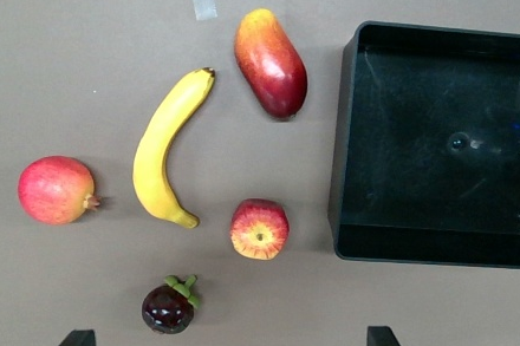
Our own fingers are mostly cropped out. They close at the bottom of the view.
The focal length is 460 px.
**The long curved yellow banana is the target. How far do I shift sideways and vertically to align?
[A] 3 inches to the right, 4 inches down
[B] 3 inches to the left, 4 inches up
[C] 3 inches to the left, 4 inches down
[D] 3 inches to the right, 4 inches up**
[B]

**How far is the apple near (258, 222) from the end of the gripper fingers?
[A] 7 inches
[B] 2 inches
[C] 4 inches
[D] 13 inches**
[D]

**How much reach is still needed along the approach axis to get level with the long curved yellow banana?
[A] 14 inches
[B] 25 inches
[C] 45 inches
[D] 8 inches**
[A]

